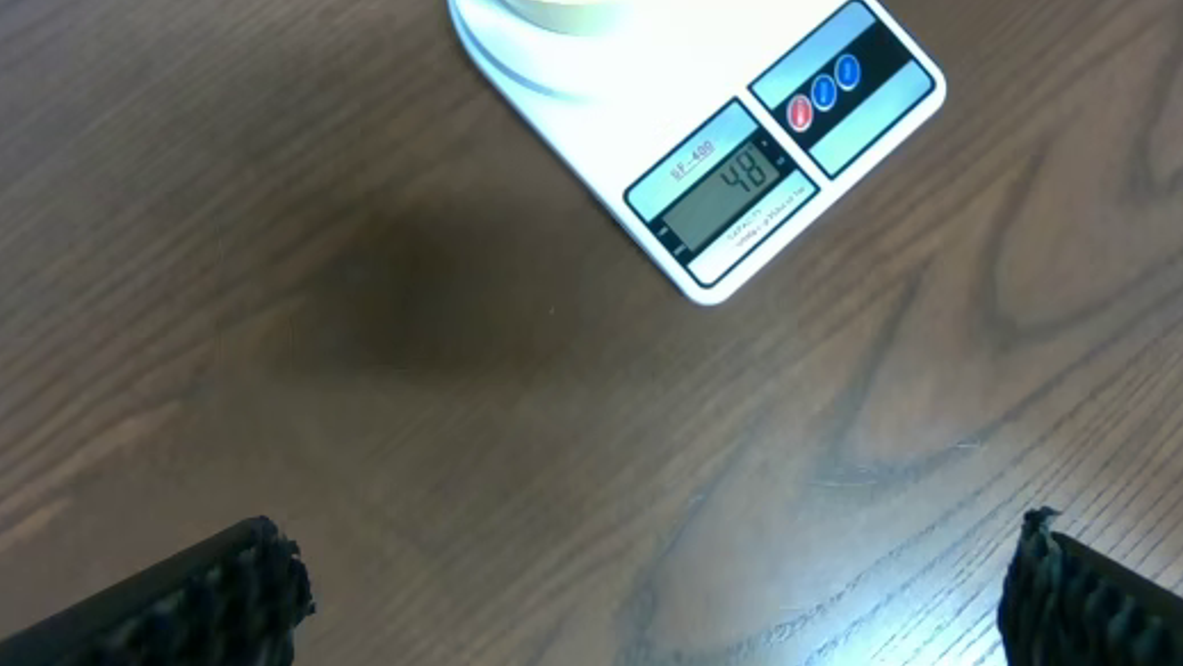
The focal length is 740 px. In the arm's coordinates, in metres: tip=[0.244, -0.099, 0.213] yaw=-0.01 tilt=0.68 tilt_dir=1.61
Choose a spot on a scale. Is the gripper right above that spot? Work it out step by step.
Scale: at (725, 108)
Spot straight below the gripper: (674, 508)
Gap right in the image ≈ 0.021 m
Gap up in the image ≈ 0.168 m
Image right, in the arm's axes = (cos(yaw), sin(yaw)) = (cos(-0.01), sin(-0.01)) = (1.000, -0.010)
Image up, in the arm's axes = (-sin(yaw), cos(yaw)) = (0.010, 1.000)
Move = gap right · image right + gap up · image up = 0.021 · (1.000, -0.010) + 0.168 · (0.010, 1.000) = (0.023, 0.168) m
New position = tip + move = (0.244, -0.099) + (0.023, 0.168) = (0.267, 0.069) m
Distance to move = √(0.023² + 0.168²) = 0.170 m
Lined up (within 0.02 m)? 0.170 ≥ 0.02, so no
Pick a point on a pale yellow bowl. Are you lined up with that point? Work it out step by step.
Pale yellow bowl: at (593, 14)
Spot straight below the gripper: (674, 508)
Gap right in the image ≈ -0.031 m
Gap up in the image ≈ 0.183 m
Image right, in the arm's axes = (cos(yaw), sin(yaw)) = (cos(-0.01), sin(-0.01)) = (1.000, -0.010)
Image up, in the arm's axes = (-sin(yaw), cos(yaw)) = (0.010, 1.000)
Move = gap right · image right + gap up · image up = -0.031 · (1.000, -0.010) + 0.183 · (0.010, 1.000) = (-0.029, 0.183) m
New position = tip + move = (0.244, -0.099) + (-0.029, 0.183) = (0.215, 0.084) m
Distance to move = √((-0.029)² + 0.183²) = 0.185 m
Lined up (within 0.02 m)? 0.185 ≥ 0.02, so no
